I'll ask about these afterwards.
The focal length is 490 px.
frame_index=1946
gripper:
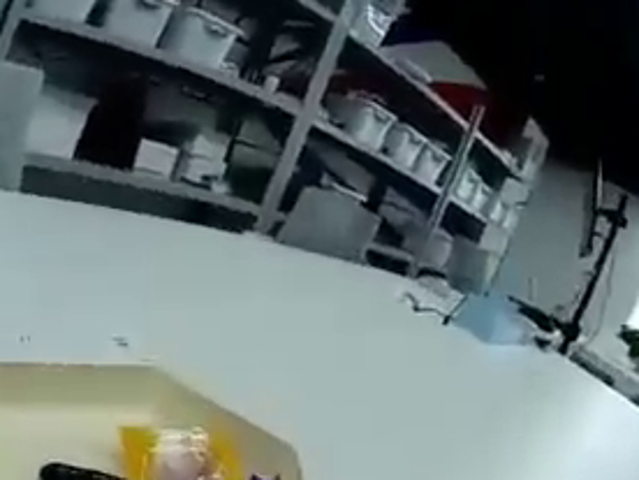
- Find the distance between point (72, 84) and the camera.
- Close to 6.5 ft.
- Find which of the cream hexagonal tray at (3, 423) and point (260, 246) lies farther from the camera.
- Point (260, 246) is farther.
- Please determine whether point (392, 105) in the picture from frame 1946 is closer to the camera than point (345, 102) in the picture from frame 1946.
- Nope
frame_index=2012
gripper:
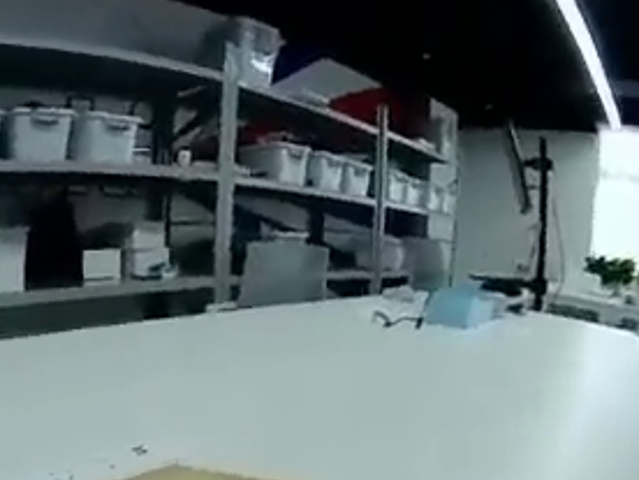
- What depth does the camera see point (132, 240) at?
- Estimated at 7.8 ft.
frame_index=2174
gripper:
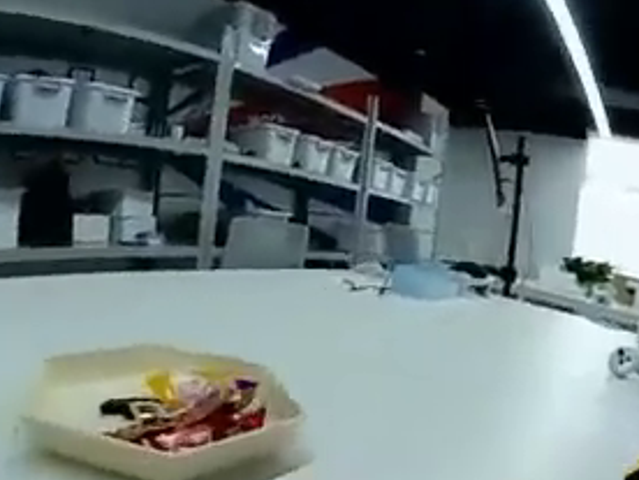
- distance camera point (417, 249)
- The depth is 11.6 ft.
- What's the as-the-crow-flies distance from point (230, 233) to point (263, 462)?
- Straight line: 7.9 ft.
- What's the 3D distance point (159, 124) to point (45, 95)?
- Best guess: 3.6 ft.
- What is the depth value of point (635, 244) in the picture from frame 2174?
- Depth: 15.6 ft.
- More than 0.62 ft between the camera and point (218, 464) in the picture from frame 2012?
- Yep
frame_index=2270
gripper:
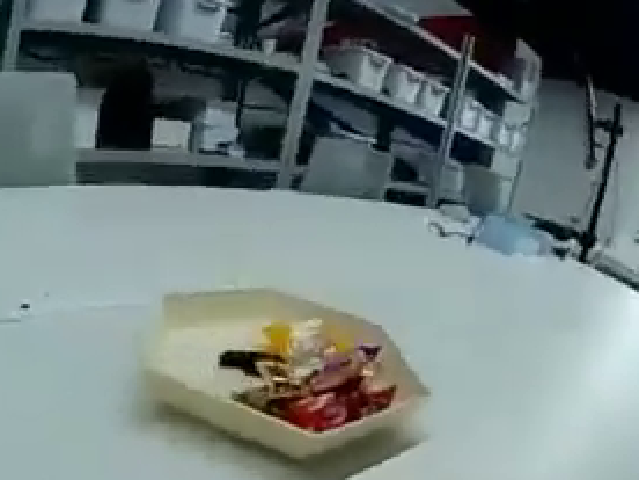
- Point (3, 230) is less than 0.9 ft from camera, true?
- Nope
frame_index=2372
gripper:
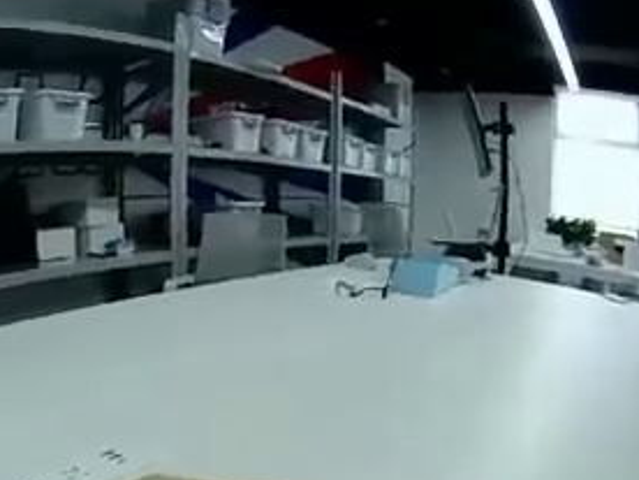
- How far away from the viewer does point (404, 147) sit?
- 15.9 ft or so.
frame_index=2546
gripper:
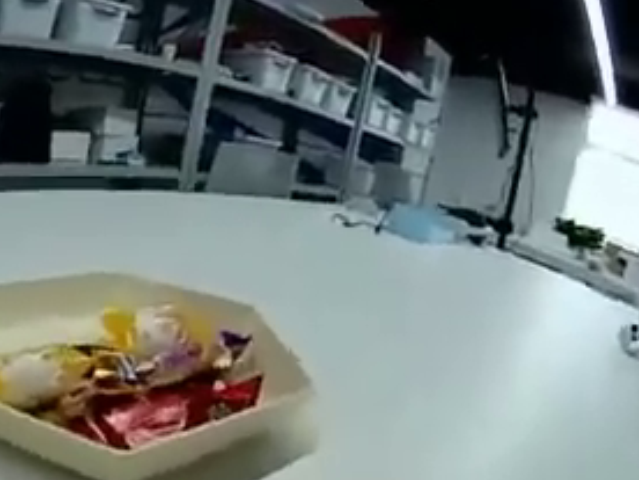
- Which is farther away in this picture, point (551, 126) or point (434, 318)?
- Looks like point (551, 126).
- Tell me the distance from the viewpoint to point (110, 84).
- Point (110, 84) sits about 8.4 ft away.
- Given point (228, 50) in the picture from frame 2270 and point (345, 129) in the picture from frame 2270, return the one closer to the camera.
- Point (228, 50) in the picture from frame 2270 sits closer.
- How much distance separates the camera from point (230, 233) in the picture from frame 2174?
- Looks like 8.7 ft.
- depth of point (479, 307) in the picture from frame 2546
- Looks like 2.3 ft.
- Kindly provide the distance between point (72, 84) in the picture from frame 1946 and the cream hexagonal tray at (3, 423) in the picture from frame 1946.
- I get 7.1 ft.
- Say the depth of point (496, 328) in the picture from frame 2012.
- About 4.1 ft.
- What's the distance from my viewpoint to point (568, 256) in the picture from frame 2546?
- That's 10.4 ft.
